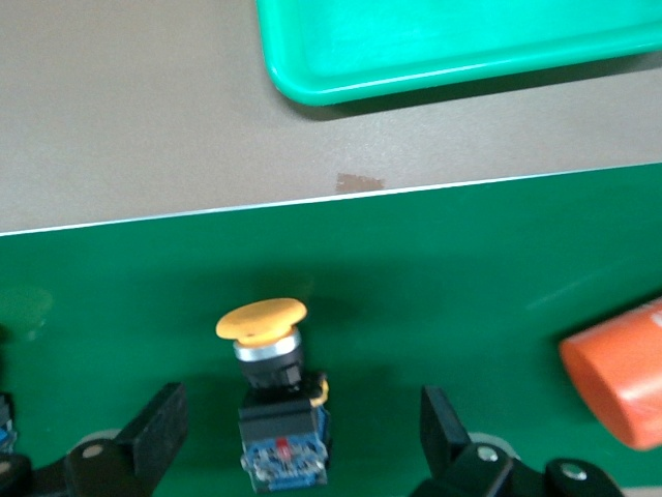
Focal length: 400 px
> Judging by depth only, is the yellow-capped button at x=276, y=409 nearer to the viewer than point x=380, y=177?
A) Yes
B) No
A)
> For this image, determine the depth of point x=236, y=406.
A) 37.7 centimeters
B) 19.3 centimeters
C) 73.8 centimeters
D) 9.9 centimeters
B)
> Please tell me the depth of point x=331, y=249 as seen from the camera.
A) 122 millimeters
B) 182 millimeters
B)
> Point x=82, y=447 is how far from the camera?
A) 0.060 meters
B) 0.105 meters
B)
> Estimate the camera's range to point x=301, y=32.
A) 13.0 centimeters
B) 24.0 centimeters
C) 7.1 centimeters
B)
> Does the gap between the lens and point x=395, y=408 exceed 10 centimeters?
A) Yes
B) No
A)
